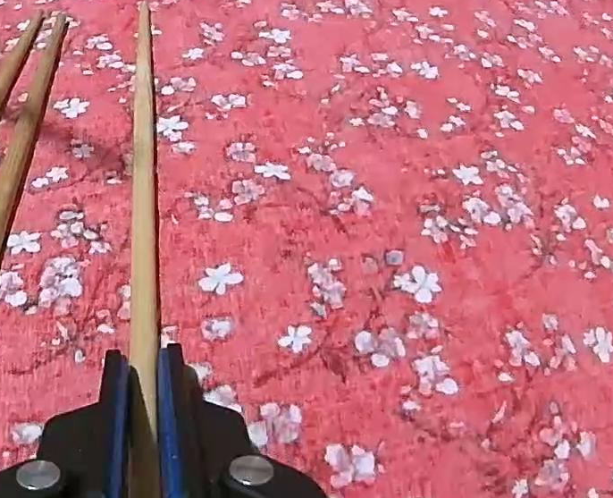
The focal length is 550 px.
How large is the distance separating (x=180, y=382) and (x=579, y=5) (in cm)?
33.4

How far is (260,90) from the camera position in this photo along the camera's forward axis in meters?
0.196

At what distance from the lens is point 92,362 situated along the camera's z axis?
124 millimetres

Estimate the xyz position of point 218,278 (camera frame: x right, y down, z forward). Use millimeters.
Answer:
(-23, 8, 144)

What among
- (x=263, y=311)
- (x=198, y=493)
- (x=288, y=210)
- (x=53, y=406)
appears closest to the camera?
(x=198, y=493)

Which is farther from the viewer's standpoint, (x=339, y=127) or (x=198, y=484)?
(x=339, y=127)

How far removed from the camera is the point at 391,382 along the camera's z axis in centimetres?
13.3

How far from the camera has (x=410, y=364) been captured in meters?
0.136

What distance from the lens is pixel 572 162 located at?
196 millimetres

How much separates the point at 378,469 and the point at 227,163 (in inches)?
4.01

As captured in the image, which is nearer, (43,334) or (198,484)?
(198,484)

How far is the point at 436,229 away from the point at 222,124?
0.079 metres

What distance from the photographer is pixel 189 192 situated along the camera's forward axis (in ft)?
0.530

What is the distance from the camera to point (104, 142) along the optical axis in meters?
0.171

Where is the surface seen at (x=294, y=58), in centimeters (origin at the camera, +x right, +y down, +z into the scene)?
(-0.2, -7.5, 21.3)

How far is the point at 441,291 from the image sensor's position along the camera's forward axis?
0.151 meters

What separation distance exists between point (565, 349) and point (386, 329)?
55mm

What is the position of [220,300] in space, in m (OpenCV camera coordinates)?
(-0.022, 0.013, 0.140)

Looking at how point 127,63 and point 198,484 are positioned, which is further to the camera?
point 127,63

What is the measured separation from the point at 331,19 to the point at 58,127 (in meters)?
0.132

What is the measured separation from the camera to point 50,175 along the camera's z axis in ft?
0.522

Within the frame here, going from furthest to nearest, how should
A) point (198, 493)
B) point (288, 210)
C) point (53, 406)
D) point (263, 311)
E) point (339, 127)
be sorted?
point (339, 127) → point (288, 210) → point (263, 311) → point (53, 406) → point (198, 493)
